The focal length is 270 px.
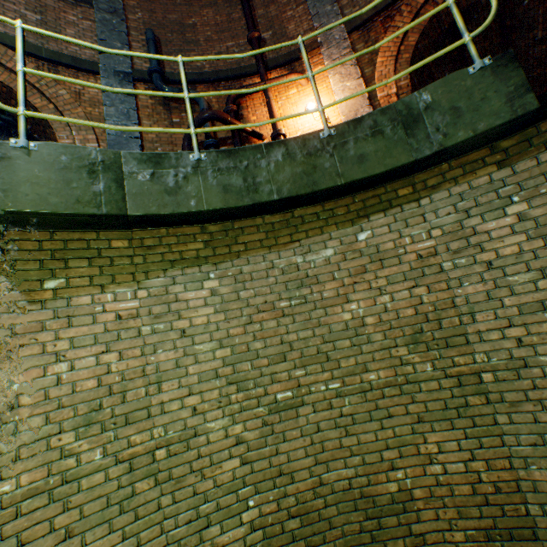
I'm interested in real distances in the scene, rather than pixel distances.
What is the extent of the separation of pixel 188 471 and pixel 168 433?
0.37m

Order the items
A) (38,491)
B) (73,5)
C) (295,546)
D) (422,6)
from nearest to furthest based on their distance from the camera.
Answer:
1. (38,491)
2. (295,546)
3. (422,6)
4. (73,5)

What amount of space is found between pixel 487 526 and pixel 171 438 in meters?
2.92

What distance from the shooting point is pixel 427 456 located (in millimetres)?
2615

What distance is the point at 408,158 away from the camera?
2.73 metres

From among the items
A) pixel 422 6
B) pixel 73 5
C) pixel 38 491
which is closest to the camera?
pixel 38 491

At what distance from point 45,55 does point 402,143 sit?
779cm

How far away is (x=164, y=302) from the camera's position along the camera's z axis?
9.07 feet

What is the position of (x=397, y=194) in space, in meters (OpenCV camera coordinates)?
(1.37, -0.88, 3.03)

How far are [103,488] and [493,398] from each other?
346 cm

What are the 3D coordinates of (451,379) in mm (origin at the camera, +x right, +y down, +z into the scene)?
(1727, 1023, 2650)

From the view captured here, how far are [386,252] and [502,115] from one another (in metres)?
1.51

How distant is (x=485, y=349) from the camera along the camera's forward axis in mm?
2596

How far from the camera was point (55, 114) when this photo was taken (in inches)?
228

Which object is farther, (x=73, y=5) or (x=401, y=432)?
(x=73, y=5)

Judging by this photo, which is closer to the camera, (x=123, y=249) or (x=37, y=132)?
(x=123, y=249)

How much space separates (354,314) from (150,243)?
2.29m

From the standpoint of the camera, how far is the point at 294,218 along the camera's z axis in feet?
10.5

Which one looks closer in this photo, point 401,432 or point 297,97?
point 401,432

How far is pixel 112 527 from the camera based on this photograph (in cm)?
215

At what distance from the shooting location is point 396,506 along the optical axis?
8.46ft

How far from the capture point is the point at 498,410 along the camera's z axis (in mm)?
2512

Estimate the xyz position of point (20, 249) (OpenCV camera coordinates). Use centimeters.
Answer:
(-218, -20, 236)
